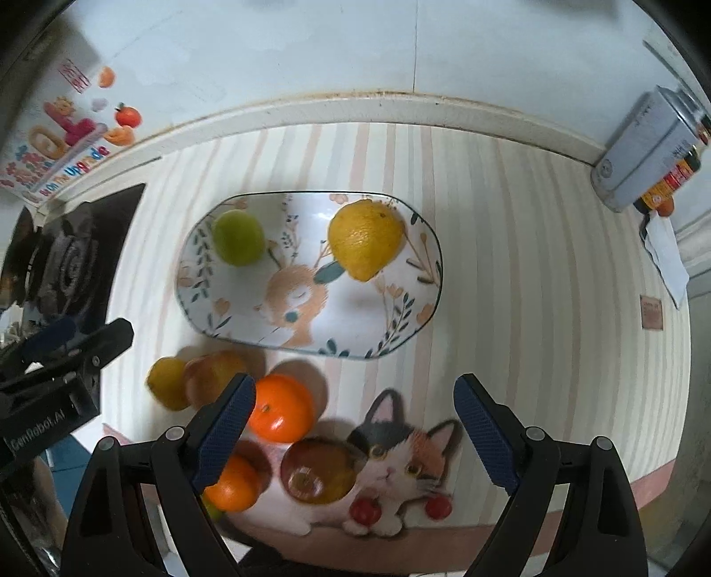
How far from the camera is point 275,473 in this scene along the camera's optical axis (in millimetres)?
233

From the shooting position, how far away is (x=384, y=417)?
237mm

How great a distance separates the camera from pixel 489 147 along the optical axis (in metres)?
0.286

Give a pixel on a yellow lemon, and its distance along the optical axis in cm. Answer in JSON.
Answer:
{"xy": [364, 239], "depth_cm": 20.9}

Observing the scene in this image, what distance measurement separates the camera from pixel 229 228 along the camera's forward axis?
0.229 metres

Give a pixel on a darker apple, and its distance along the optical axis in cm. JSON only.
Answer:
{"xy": [320, 470], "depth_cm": 18.2}

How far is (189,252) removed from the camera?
0.270m

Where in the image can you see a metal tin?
[644, 150]

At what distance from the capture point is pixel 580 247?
0.809 ft

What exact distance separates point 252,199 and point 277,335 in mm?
152

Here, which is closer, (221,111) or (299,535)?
(299,535)

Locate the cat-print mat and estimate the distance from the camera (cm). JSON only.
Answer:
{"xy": [400, 461], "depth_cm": 22.5}

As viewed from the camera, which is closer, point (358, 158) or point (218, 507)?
point (218, 507)

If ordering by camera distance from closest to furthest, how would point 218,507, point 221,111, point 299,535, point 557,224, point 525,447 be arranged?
1. point 525,447
2. point 218,507
3. point 299,535
4. point 557,224
5. point 221,111

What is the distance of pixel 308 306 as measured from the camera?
25.9 cm

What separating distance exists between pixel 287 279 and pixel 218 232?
83 mm

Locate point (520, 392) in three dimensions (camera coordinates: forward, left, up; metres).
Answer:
(0.225, -0.165, -0.090)

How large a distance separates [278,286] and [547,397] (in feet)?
0.990

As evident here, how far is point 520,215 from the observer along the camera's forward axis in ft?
0.863

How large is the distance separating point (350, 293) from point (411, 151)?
19.3cm

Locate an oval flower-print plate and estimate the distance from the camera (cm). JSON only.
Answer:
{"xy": [248, 320], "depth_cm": 25.9}

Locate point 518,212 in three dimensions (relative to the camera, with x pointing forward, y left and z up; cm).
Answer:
(26.4, -19.0, 10.3)
